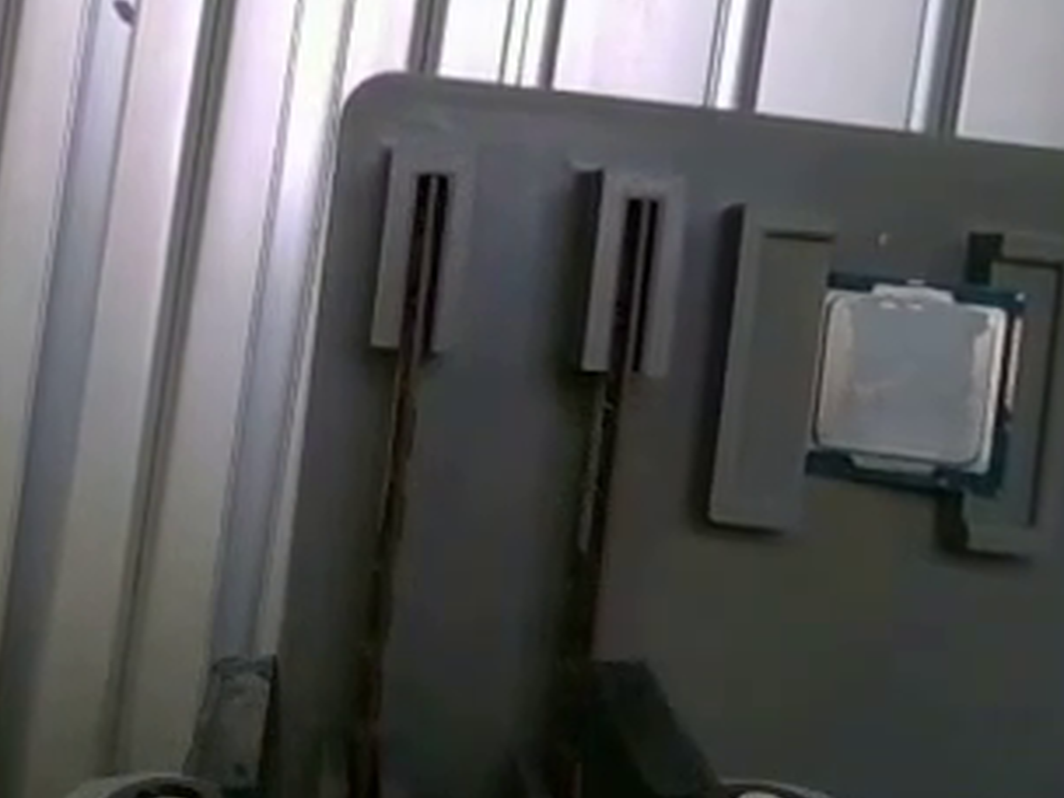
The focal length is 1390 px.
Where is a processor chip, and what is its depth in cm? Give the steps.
Pixel: (918, 362)
Edges: (905, 481), (924, 286)
Apparent span = sqrt((924 - 905)**2 + (481 - 286)**2) = 196 px
True span ~ 3.6 cm
Distance from the camera = focal length * true span / apparent span = 1390 * 3.6 / 196 = 25.5 cm
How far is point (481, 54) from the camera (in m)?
0.262
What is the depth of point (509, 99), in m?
0.256
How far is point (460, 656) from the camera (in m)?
0.256
